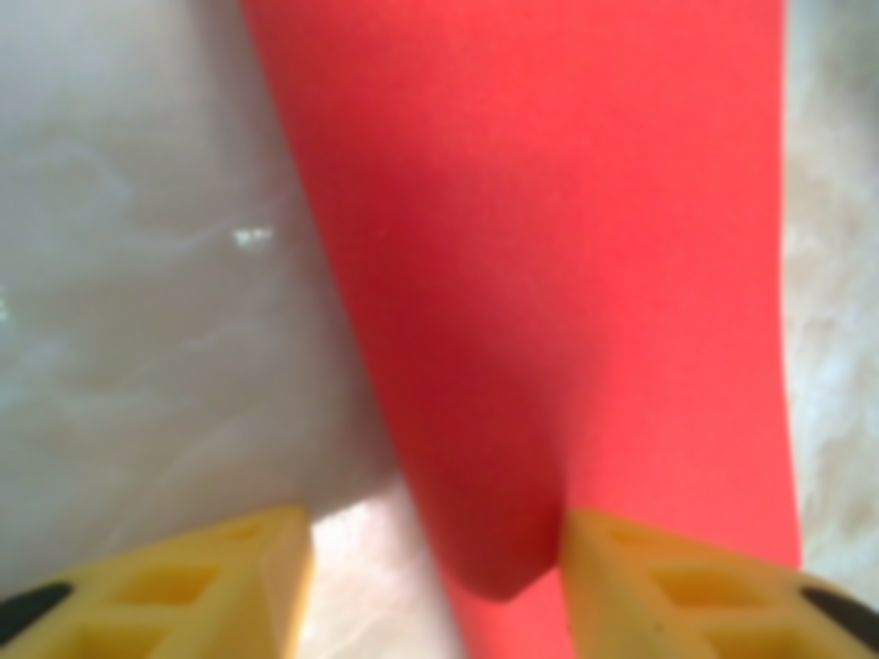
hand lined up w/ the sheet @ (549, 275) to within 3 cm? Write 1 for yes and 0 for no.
0
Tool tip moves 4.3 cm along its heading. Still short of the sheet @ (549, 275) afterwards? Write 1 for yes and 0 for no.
0
